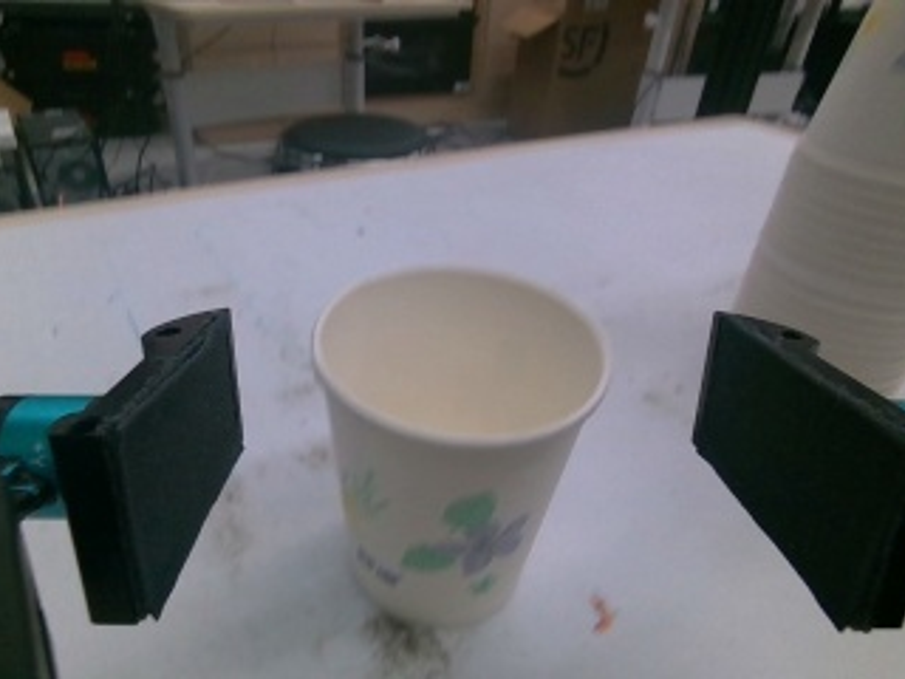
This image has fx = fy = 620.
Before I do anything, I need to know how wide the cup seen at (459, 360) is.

My estimate is 0.059 m.

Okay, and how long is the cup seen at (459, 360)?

Approximately 0.096 m.

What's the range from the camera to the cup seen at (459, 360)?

Its depth is about 0.185 m.

